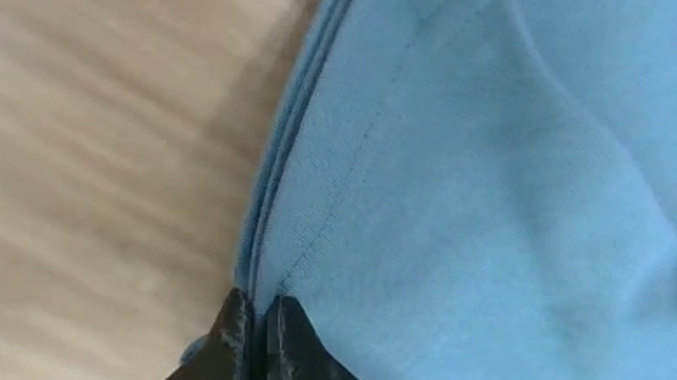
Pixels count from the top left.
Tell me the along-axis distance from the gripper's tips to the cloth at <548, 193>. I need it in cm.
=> 2.6 cm in the pointing direction.
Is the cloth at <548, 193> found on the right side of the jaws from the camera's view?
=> Yes.
